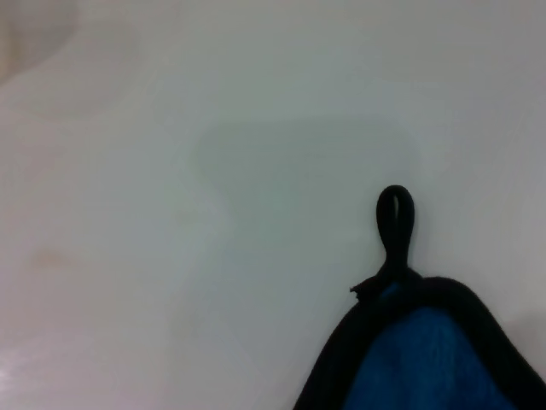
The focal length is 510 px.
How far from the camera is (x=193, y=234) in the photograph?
23.7cm

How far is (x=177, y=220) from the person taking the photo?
241 mm

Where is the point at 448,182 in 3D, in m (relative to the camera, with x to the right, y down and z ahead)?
(0.076, -0.011, 0.232)

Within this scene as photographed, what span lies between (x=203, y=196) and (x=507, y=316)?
0.14 meters

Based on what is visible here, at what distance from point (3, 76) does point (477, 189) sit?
26.3 centimetres

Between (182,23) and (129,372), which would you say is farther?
(182,23)

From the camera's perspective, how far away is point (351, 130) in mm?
252

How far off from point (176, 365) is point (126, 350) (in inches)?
0.90

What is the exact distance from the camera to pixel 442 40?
26.9 cm

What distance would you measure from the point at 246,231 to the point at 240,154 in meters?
0.04

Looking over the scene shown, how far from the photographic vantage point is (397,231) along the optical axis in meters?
0.22

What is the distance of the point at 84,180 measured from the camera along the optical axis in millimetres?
259

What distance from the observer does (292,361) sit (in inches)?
8.07

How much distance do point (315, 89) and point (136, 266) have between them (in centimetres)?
12.5

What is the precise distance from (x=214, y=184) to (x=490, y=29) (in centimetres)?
16.3

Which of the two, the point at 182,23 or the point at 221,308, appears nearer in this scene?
the point at 221,308

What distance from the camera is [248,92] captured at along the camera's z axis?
0.27 metres

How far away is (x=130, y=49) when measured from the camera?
29.6cm

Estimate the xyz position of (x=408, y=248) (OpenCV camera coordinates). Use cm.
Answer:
(5.5, 1.8, 22.0)

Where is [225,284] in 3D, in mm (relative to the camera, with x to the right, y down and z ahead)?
(-23, 34, 224)

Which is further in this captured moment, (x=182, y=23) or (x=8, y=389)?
(x=182, y=23)
